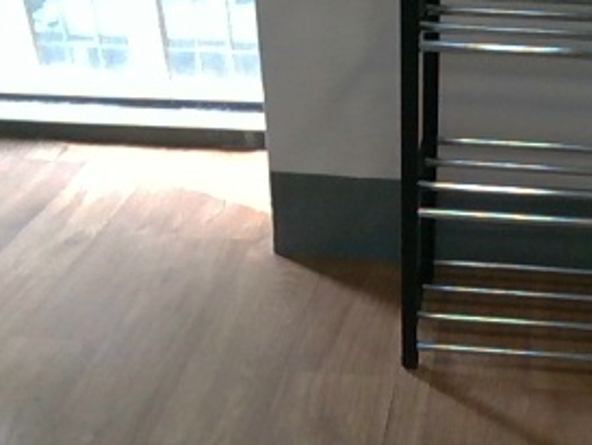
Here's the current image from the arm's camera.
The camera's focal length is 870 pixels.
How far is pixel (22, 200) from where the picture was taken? about 140.4 cm
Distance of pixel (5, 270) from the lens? about 120.2 cm
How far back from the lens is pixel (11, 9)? about 169.4 cm
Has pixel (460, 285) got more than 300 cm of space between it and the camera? no
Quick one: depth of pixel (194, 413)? about 89.4 cm
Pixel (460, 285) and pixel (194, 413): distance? about 39.3 cm
